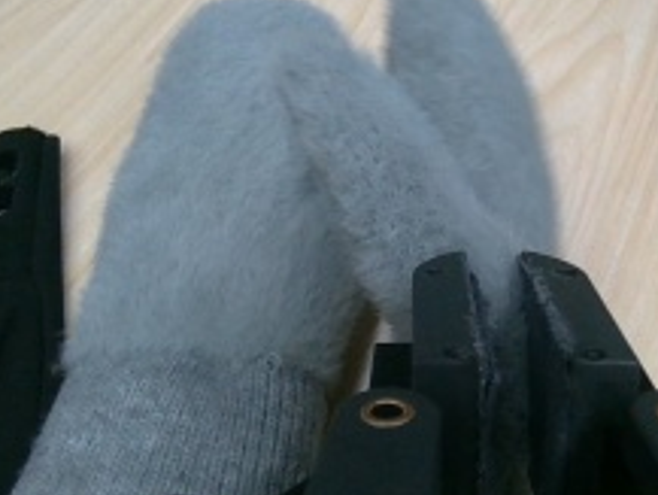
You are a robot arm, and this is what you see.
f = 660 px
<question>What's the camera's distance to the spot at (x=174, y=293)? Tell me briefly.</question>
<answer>The z-distance from the camera to the spot at (x=174, y=293) is 0.204 meters.</answer>
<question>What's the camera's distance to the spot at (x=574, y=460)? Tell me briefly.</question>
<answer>The z-distance from the camera to the spot at (x=574, y=460) is 0.076 meters.</answer>
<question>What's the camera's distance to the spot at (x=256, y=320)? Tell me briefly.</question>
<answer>The z-distance from the camera to the spot at (x=256, y=320) is 0.197 meters.</answer>
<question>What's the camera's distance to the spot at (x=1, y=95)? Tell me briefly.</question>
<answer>The z-distance from the camera to the spot at (x=1, y=95) is 0.324 meters.</answer>
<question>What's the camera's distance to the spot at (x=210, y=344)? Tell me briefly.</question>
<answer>The z-distance from the camera to the spot at (x=210, y=344) is 0.195 meters.</answer>
